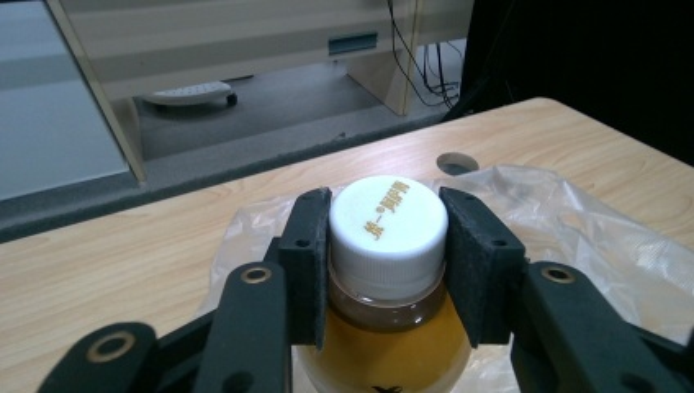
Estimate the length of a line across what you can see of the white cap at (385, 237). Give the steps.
Physical span ≈ 2.7 cm
Edges: (331, 237), (444, 237)
Apparent span = 444 - 331 = 113 px
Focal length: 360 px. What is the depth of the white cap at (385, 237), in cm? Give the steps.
Distance = focal length × physical span / apparent span = 360 × 2.7 / 113 = 8.6 cm
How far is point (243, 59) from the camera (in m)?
1.26
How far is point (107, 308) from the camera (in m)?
0.28
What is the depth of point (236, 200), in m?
0.37
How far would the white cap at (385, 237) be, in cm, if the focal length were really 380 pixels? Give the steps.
Distance = focal length × physical span / apparent span = 380 × 2.7 / 113 = 9.1 cm
